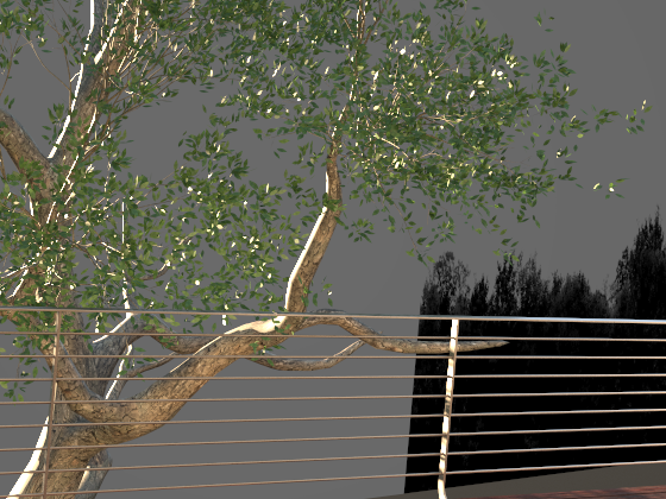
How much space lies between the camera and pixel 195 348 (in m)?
13.7

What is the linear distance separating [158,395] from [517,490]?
21.7 meters

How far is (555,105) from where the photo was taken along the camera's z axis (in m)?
6.57

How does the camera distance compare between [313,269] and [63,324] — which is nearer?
[63,324]

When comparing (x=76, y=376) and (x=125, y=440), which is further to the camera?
(x=125, y=440)

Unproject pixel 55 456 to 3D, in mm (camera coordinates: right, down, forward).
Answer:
(-2963, 2203, 11491)

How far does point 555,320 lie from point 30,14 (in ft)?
14.7

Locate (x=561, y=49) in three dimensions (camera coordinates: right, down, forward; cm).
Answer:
(165, -144, 743)

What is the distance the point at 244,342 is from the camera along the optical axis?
10.8 m

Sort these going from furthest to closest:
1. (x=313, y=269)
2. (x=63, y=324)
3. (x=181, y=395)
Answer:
(x=181, y=395), (x=313, y=269), (x=63, y=324)

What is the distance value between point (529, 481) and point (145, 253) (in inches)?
1051

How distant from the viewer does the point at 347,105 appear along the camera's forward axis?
8.19 metres

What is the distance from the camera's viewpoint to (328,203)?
26.4 feet

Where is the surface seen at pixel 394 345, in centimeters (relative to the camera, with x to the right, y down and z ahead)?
(69, 107, 1196)

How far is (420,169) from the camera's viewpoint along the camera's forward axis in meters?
7.03

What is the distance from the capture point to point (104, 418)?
419 inches

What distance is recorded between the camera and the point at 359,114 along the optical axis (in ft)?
20.7

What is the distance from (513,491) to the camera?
3063cm

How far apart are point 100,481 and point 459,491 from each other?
56.8 feet

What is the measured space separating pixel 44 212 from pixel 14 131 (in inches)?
38.7

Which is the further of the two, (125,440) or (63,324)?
(125,440)

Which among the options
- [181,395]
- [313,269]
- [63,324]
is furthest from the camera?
[181,395]

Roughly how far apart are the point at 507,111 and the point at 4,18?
11.7 ft
